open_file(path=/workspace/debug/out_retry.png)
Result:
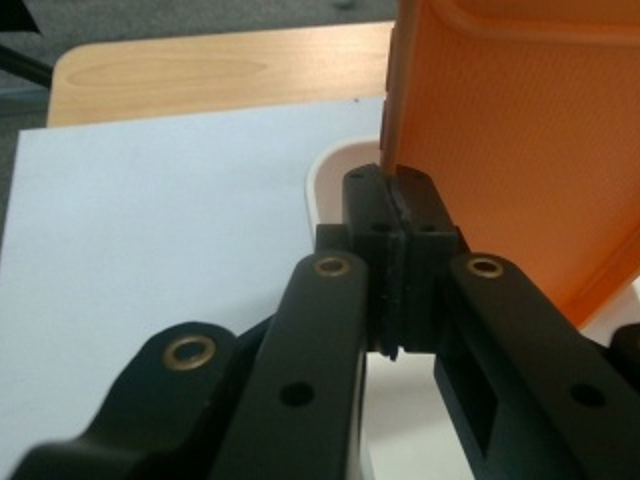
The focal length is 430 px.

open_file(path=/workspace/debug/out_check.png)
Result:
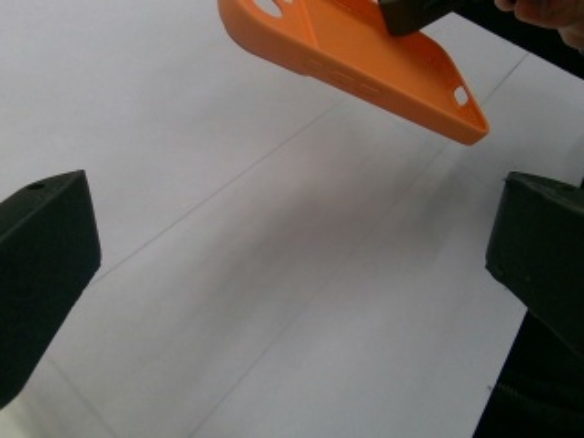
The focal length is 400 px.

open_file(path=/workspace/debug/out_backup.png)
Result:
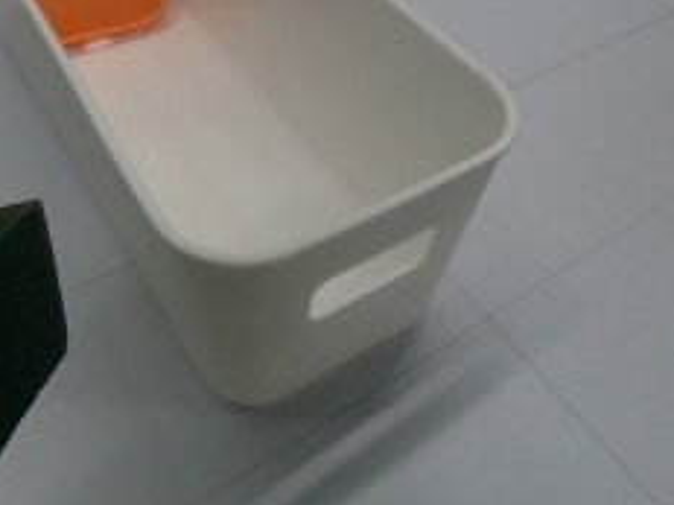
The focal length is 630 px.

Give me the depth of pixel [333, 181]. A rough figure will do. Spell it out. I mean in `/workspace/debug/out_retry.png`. fifteen centimetres
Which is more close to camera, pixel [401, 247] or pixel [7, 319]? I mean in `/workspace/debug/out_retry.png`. pixel [401, 247]
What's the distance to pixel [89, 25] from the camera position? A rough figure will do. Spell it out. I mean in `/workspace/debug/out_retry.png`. one hundred twenty-six centimetres
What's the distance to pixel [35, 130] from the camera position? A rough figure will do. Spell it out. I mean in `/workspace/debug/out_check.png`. twenty-five centimetres
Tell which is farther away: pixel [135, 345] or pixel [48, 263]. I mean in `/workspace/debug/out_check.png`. pixel [135, 345]
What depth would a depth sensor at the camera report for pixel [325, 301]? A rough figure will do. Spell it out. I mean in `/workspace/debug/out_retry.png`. seven centimetres
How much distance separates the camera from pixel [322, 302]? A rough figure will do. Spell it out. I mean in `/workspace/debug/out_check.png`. twenty-three centimetres
